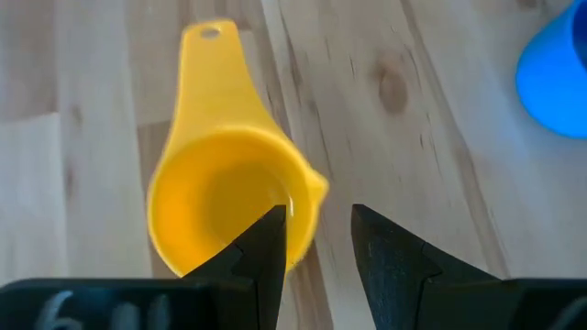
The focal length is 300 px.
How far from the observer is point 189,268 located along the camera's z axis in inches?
4.85

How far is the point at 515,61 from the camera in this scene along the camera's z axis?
0.184m

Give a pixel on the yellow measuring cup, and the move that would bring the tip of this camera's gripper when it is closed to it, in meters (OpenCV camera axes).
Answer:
(220, 202), offset (-0.048, -0.002, 0.042)

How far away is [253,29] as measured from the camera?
187mm

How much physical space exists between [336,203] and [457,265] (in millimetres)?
103

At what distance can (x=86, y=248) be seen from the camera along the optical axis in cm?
15.9

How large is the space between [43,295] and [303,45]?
180mm

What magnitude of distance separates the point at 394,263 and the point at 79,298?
0.062 metres

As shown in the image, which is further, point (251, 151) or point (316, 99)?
point (316, 99)

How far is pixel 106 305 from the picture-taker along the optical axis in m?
0.036

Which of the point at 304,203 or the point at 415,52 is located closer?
the point at 304,203

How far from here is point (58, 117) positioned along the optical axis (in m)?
0.174

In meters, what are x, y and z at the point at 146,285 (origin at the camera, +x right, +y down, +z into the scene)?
(-0.018, 0.014, 0.035)

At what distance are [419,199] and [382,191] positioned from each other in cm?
2.1

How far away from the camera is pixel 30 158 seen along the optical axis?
16.9 centimetres

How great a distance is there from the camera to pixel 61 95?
0.580 ft

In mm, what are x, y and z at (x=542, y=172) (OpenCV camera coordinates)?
(143, 3, 170)

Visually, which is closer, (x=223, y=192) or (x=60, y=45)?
(x=223, y=192)
